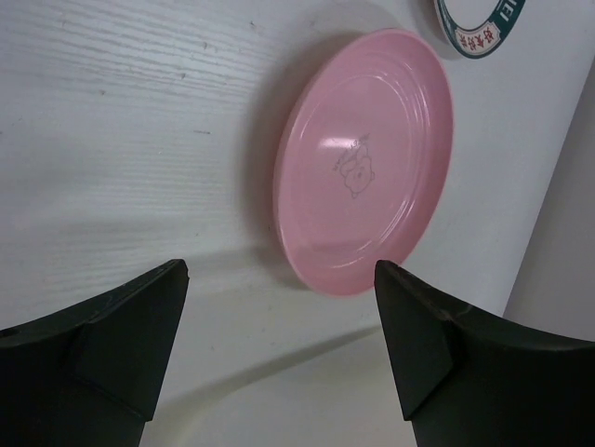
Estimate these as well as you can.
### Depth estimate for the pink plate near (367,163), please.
29.1 cm

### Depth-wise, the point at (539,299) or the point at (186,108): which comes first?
the point at (186,108)

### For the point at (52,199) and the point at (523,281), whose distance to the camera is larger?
the point at (523,281)

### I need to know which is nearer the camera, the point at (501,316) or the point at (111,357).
the point at (111,357)

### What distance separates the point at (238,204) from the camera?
22.8 cm

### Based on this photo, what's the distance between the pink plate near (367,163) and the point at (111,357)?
24.2 cm

